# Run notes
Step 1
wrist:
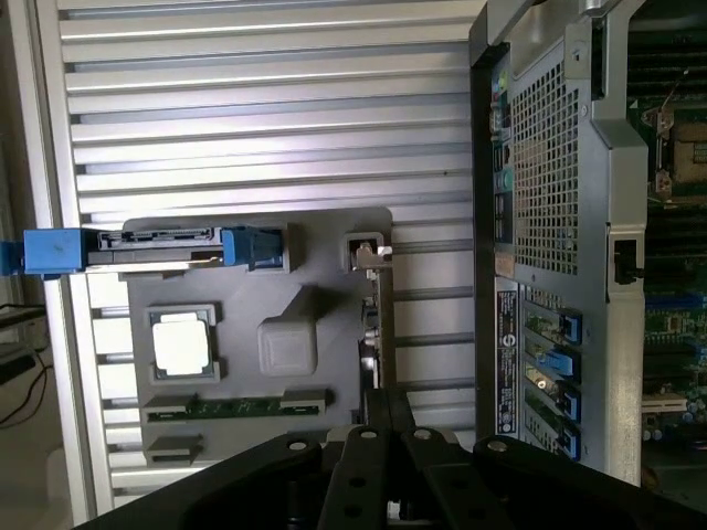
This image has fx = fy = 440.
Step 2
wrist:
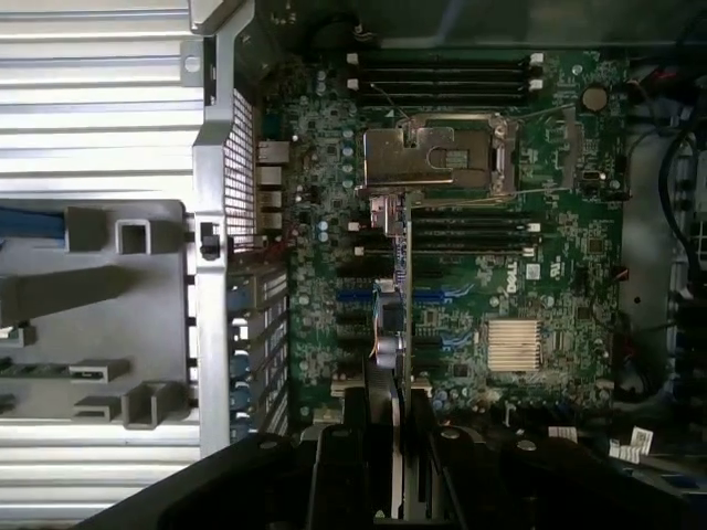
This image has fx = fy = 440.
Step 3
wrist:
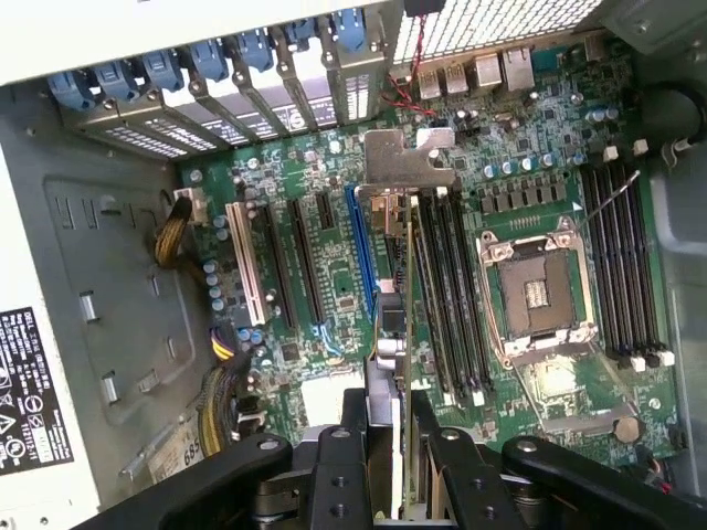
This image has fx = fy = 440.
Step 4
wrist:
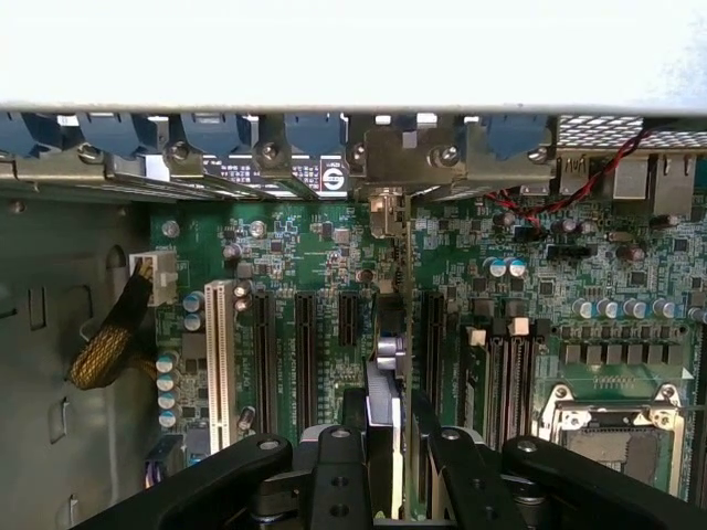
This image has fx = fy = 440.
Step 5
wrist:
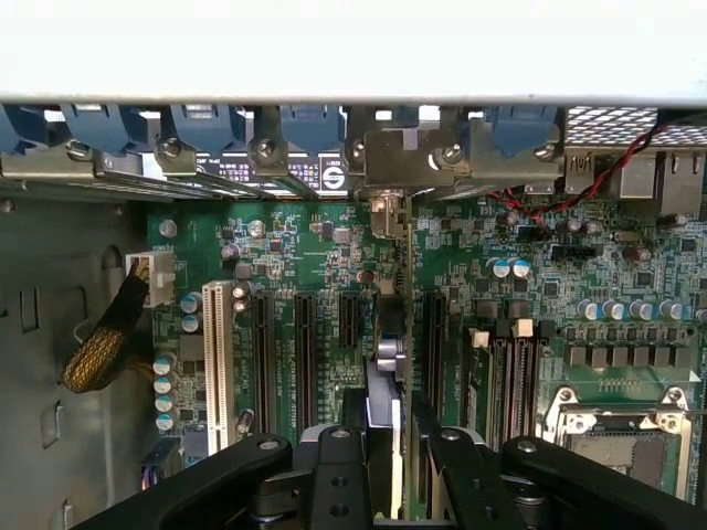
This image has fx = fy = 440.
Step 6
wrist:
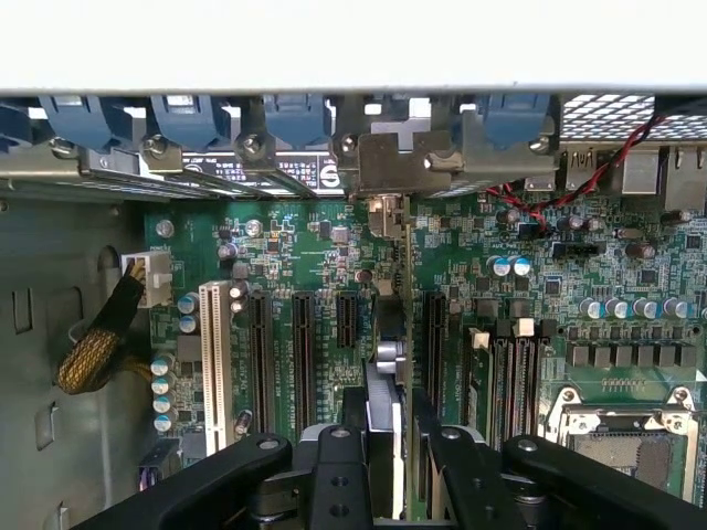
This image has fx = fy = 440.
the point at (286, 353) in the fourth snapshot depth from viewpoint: 8.5 in
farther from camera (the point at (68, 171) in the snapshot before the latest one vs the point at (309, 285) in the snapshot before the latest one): the point at (309, 285) in the snapshot before the latest one
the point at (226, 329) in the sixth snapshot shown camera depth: 8.0 in
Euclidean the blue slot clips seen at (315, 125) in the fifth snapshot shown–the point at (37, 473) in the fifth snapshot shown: 6.0 in
